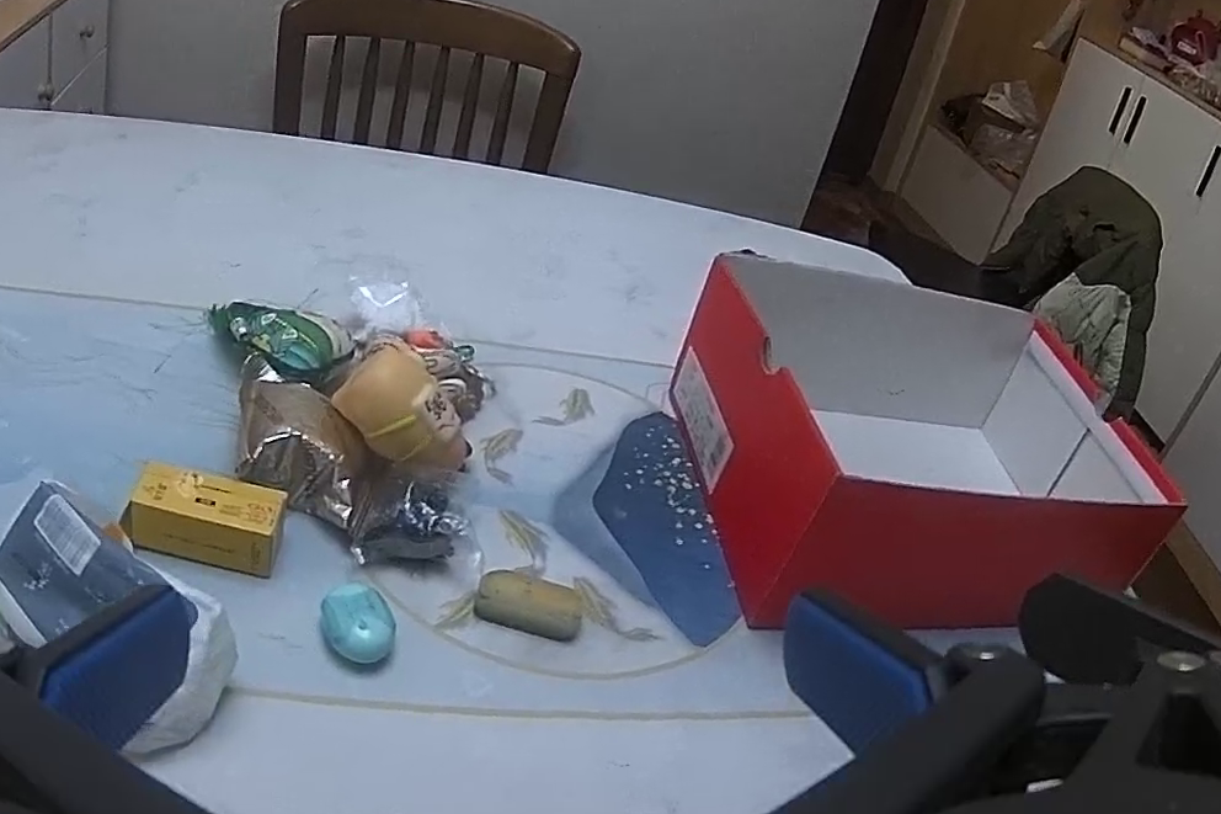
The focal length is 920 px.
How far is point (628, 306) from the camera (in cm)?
70.4
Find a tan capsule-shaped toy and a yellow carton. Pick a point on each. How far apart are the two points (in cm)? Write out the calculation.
Tan capsule-shaped toy: pixel (515, 599), depth ≈ 42.4 cm
Yellow carton: pixel (193, 516), depth ≈ 40.1 cm
Offset across the image ≈ 15.2 cm
Depth offset = 42.4 - 40.1 = 2.3 cm
Straight-line distance = sqrt(offset across the image^2 + depth offset^2) = sqrt(15.2^2 + 2.3^2) = 15.4 cm
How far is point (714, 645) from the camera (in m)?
0.443
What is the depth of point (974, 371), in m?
0.629
